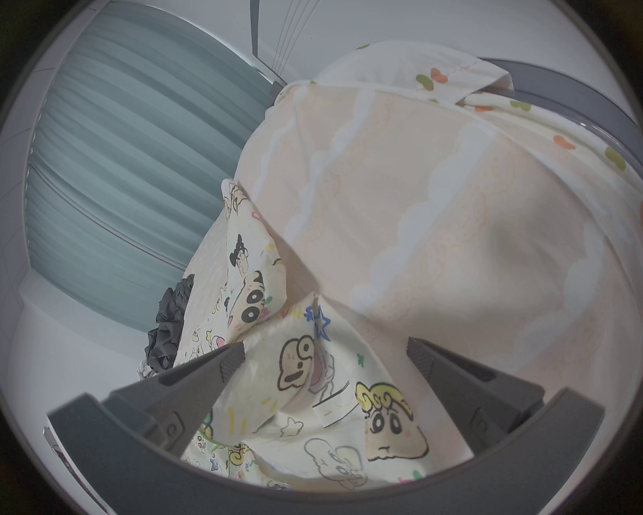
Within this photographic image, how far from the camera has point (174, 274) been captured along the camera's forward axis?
1426mm

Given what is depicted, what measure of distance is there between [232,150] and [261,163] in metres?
1.27

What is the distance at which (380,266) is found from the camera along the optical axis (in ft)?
0.31

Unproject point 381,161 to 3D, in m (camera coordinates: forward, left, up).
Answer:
(0.089, -0.035, 0.055)

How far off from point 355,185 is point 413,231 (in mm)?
45

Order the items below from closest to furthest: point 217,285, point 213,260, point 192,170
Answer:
1. point 217,285
2. point 213,260
3. point 192,170

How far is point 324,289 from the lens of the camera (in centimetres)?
11.6

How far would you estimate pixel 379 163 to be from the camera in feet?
0.29

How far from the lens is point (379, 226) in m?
0.09

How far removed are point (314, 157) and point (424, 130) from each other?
7.8cm

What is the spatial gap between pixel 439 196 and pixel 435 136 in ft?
0.11

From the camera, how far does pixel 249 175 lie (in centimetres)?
18.3

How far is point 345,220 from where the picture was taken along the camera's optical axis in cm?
10.7

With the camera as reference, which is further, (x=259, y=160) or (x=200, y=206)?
(x=200, y=206)

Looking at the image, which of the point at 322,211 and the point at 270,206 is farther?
the point at 270,206

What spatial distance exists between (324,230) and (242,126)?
4.638ft

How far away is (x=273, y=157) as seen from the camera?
15.3 cm

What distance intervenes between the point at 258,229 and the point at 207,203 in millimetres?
1412

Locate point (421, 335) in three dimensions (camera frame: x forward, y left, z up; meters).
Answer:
(0.073, -0.049, -0.037)

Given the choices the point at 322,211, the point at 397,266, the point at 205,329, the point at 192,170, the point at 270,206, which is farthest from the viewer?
the point at 192,170

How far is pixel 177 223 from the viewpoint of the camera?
1188mm

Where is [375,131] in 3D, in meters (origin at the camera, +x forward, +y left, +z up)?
(0.089, -0.034, 0.078)

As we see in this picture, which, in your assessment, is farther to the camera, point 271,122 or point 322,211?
point 271,122
